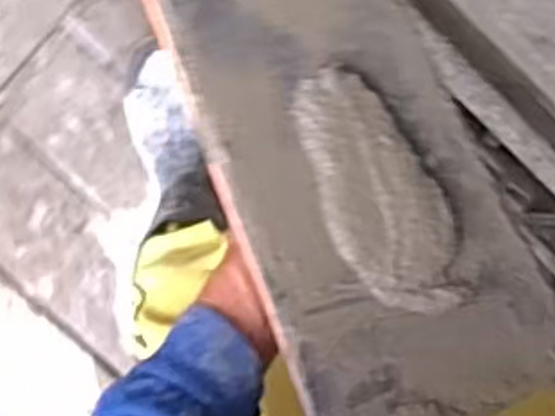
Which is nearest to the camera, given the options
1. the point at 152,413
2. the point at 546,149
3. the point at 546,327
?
the point at 152,413

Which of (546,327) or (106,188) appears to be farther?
(106,188)

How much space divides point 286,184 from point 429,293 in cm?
9.1

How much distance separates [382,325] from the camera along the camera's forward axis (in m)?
0.498

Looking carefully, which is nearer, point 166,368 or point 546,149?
point 166,368

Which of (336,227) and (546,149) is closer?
(336,227)

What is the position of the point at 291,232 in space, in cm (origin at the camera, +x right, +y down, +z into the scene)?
(0.7, 1.2, 49.9)

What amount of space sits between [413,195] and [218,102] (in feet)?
0.364

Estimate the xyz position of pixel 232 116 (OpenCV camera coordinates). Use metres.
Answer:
(-0.023, -0.047, 0.511)

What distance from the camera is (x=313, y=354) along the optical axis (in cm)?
48.3

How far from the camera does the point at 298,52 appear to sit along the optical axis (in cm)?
54.6

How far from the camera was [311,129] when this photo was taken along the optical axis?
1.696 ft

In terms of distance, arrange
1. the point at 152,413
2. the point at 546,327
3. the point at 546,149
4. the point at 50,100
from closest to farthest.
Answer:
the point at 152,413 → the point at 546,327 → the point at 50,100 → the point at 546,149

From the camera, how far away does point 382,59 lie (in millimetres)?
558

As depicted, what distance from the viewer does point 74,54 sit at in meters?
1.365

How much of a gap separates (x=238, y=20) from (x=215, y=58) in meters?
0.028

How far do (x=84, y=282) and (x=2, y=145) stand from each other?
220mm

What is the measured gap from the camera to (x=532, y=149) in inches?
59.61

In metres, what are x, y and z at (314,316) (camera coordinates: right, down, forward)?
(0.019, 0.053, 0.488)

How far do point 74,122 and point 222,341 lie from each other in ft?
3.046

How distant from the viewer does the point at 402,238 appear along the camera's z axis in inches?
19.93

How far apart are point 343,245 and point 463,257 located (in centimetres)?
6.9

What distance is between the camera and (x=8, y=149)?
1385 millimetres
